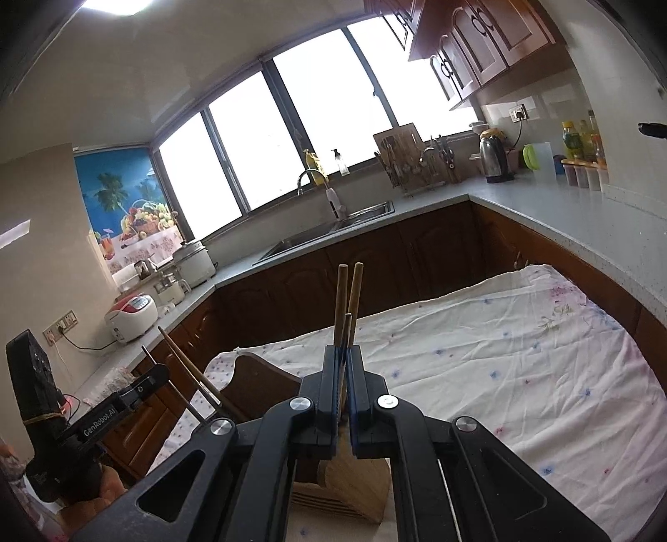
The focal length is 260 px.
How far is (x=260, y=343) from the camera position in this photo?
4.984 ft

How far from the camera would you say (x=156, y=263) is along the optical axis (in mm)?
1690

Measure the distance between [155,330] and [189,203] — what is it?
1447mm

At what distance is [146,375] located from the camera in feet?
0.56

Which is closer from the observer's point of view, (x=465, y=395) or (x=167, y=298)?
(x=465, y=395)

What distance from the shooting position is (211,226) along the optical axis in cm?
206.5

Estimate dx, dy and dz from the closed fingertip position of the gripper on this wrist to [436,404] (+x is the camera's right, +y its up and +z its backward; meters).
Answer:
(0.119, -0.110, -0.146)

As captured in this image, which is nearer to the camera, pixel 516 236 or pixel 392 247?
pixel 516 236

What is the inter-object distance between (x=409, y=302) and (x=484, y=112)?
4.881ft

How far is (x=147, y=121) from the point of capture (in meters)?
1.39

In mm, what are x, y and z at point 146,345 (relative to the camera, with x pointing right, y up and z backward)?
(-855, -270, -882)

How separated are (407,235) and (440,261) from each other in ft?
0.68

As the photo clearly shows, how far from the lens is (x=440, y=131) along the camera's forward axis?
146.9 centimetres

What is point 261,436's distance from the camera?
0.06 metres

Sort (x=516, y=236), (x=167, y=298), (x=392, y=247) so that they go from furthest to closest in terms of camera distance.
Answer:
(x=167, y=298) → (x=392, y=247) → (x=516, y=236)

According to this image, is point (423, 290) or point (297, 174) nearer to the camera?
point (423, 290)

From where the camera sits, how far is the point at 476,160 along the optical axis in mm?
1207

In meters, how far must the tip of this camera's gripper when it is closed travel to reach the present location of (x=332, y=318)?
1.25

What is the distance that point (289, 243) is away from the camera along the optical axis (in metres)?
1.62

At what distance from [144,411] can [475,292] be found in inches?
47.79

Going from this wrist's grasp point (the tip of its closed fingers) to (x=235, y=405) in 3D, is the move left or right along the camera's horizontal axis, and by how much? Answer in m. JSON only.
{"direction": "left", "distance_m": 0.103}

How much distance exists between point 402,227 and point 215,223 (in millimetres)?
1686

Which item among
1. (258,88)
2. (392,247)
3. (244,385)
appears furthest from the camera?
(258,88)

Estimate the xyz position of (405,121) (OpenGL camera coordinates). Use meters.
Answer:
(0.474, 1.148, -1.500)

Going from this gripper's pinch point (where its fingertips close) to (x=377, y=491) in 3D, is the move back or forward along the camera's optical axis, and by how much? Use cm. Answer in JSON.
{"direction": "forward", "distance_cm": 4.1}

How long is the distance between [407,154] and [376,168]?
295 mm

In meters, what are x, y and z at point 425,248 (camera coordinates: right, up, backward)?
(0.399, 0.169, -1.132)
